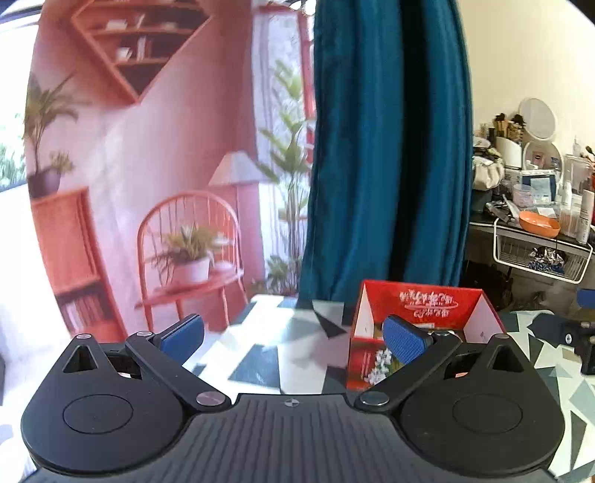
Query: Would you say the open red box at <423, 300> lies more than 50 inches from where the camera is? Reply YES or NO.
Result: NO.
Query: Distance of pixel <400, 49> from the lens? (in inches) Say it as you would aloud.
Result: Eighteen inches.
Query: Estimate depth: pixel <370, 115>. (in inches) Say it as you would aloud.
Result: Twenty-one inches.
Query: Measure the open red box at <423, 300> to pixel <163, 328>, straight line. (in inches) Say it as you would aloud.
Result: Thirty-four inches.
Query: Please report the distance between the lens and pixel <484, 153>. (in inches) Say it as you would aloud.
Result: Twenty-seven inches.
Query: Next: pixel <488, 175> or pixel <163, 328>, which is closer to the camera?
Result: Pixel <488, 175>.
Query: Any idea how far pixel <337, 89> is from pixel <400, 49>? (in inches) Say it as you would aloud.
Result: Seven inches.
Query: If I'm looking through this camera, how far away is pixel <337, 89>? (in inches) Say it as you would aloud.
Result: Twenty-one inches.
